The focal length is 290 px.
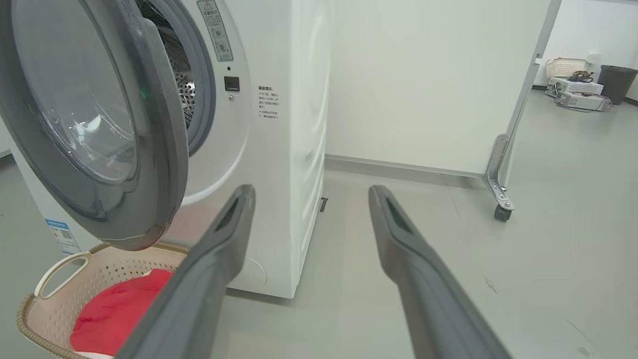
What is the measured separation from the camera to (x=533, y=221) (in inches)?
37.39

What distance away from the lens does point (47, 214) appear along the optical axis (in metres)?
0.576

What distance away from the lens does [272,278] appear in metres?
0.567

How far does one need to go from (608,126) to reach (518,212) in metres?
1.545

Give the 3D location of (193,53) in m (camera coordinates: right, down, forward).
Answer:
(-0.172, -0.172, 0.378)

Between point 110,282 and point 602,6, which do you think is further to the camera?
point 602,6

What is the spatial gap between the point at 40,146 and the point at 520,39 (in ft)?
3.699

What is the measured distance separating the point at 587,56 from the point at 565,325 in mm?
2967

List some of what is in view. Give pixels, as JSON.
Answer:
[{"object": "drum", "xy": [182, 81]}]

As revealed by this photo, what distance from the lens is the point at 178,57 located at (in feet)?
1.326

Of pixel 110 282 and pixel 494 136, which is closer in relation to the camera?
pixel 110 282

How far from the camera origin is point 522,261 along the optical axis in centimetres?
79.2

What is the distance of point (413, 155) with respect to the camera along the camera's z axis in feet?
3.440

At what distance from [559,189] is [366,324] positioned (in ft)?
3.302

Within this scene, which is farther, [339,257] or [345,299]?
[339,257]

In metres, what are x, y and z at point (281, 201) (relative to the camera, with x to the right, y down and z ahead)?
(-0.062, 0.035, 0.469)

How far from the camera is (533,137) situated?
1.617m

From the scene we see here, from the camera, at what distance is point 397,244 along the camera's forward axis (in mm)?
81
